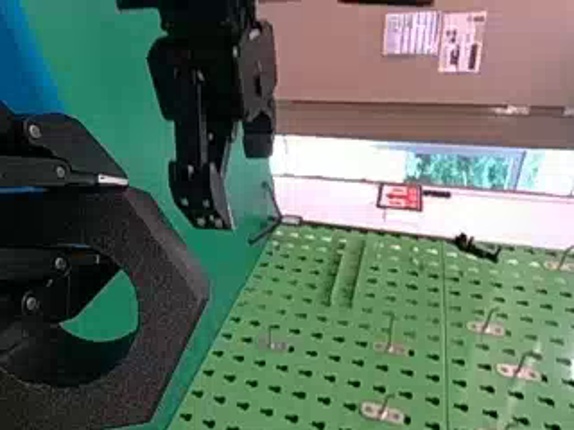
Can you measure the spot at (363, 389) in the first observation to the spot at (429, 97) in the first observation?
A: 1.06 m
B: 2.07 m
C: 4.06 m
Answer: B
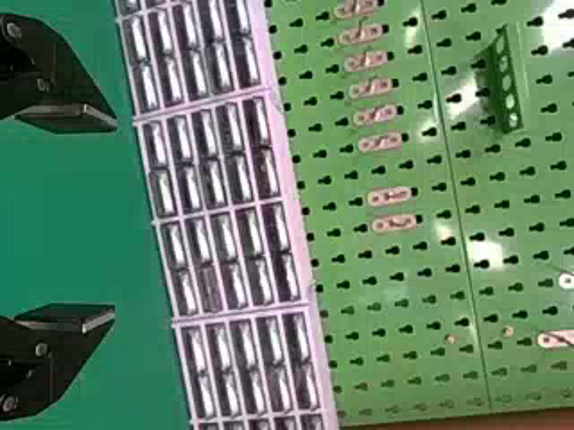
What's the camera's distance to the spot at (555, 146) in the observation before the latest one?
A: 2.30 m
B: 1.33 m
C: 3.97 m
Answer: A
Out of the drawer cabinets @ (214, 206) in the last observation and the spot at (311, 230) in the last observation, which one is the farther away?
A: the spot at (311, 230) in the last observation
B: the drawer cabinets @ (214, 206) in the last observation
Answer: A
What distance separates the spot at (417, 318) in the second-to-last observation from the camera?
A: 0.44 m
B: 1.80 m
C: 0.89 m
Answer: C
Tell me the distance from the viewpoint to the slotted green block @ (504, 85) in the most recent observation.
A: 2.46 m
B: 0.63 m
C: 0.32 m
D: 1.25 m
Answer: B
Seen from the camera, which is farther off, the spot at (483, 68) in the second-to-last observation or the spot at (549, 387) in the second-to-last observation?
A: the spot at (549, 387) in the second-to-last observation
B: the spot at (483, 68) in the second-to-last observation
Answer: B
